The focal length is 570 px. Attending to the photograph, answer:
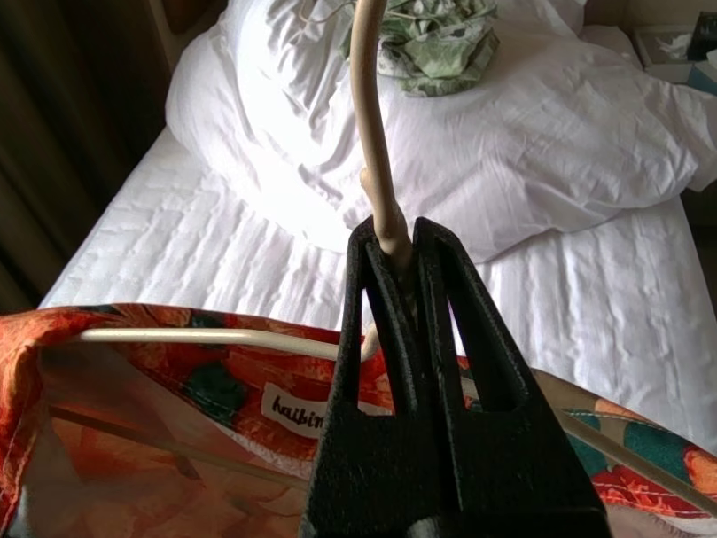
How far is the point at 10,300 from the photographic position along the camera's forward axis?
1.655 meters

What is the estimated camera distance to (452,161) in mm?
924

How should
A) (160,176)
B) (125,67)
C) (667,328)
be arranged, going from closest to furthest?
(667,328)
(160,176)
(125,67)

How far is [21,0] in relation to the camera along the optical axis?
1.641 m

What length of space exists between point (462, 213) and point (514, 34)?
34.3 centimetres

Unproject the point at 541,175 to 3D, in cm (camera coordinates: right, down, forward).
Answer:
(30.0, -15.5, 92.8)

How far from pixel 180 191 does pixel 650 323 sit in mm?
948

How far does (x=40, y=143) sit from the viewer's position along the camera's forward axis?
1.735 meters

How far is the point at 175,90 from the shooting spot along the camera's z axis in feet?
4.238

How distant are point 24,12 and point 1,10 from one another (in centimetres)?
5.7

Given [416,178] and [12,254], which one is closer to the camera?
[416,178]

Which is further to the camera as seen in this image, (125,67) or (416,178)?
(125,67)

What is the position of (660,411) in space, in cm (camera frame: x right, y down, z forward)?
(41.5, 19.6, 77.9)

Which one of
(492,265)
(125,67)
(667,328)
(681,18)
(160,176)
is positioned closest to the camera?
(667,328)

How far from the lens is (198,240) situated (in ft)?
3.702

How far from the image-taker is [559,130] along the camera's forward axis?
927 mm

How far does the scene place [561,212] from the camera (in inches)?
38.18

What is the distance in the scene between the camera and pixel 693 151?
0.975m

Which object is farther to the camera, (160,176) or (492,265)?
(160,176)

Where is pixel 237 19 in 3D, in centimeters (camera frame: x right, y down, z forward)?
(-23.7, -48.6, 109.4)

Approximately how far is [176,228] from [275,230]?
20.7cm

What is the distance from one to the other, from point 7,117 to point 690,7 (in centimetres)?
194.5

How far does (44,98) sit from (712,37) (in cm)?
194.6
